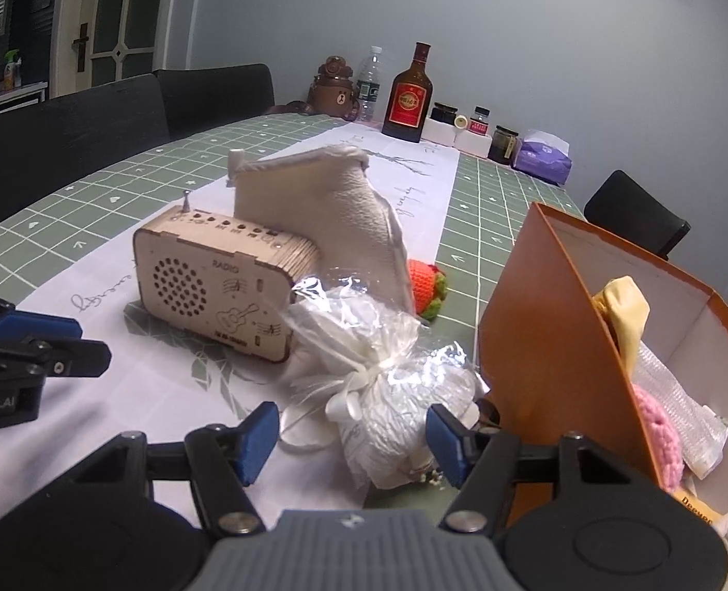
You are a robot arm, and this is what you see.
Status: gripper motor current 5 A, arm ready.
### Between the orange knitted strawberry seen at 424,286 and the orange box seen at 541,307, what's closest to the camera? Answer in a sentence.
In the comparison between the orange knitted strawberry seen at 424,286 and the orange box seen at 541,307, the closer to the camera is the orange box.

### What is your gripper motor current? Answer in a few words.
It is 5 A.

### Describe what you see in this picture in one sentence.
Your gripper is in front of a white plastic bundle tied at the neck, on a table with a wooden box-shaped item, a cream fabric item, an open orange box and several containers at the far end.

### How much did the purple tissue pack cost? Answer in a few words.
Can't tell from the photo.

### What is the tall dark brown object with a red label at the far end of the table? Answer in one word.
Bottle

